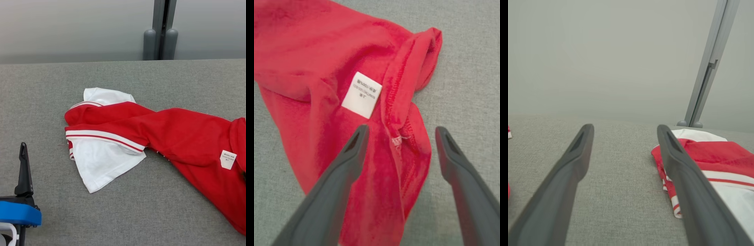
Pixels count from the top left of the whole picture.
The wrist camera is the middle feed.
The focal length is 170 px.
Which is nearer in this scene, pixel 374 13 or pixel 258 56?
pixel 258 56

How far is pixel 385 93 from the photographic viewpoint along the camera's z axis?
141 mm

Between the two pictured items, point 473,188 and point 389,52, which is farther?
point 389,52

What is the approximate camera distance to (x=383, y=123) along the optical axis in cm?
14.0

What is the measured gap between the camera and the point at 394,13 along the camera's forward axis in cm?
21.6

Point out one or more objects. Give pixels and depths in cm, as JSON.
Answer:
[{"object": "red hem", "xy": [404, 115], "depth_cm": 13.3}, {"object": "label", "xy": [361, 94], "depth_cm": 14.2}]

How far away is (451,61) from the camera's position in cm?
18.0

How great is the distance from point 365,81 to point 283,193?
0.120 meters

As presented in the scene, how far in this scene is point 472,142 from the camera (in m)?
0.148

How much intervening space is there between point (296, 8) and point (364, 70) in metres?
0.105

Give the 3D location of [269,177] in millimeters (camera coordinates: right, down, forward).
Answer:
(-94, 49, 164)

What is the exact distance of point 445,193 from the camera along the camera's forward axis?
138 mm

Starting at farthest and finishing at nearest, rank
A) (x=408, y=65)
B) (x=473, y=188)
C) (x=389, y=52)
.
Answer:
(x=389, y=52) > (x=408, y=65) > (x=473, y=188)

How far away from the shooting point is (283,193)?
158 mm

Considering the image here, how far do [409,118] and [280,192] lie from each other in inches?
5.09

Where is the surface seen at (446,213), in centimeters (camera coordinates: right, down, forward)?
(5.8, 7.5, 13.4)

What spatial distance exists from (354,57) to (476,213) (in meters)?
0.145

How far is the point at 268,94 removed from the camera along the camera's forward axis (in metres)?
0.164
